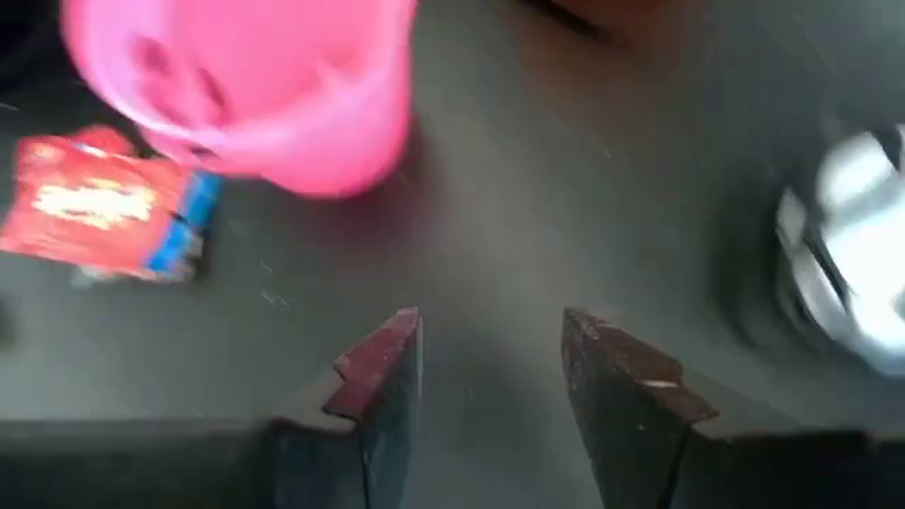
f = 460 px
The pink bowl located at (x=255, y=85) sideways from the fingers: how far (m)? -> 0.140 metres left.
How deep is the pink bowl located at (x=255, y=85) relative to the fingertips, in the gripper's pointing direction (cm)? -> 22.2 centimetres.
